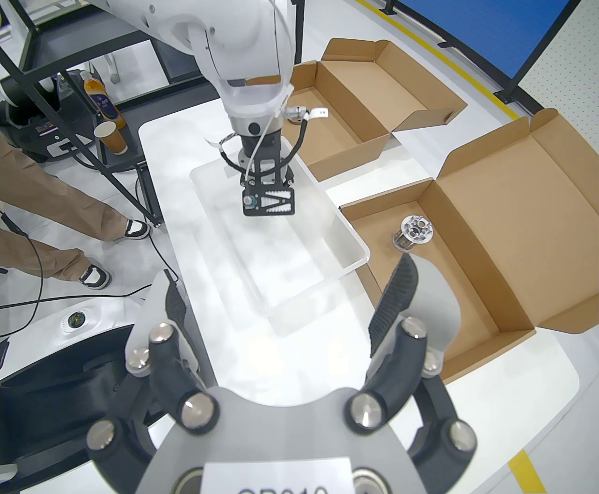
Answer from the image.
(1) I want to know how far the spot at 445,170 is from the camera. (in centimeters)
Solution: ~43 cm
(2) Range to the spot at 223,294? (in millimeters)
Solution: ~408 mm
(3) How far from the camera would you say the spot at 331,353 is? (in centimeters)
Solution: ~38 cm
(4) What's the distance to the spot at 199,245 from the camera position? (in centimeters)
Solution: ~44 cm
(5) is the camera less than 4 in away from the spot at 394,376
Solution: yes
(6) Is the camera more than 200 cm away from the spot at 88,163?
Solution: no
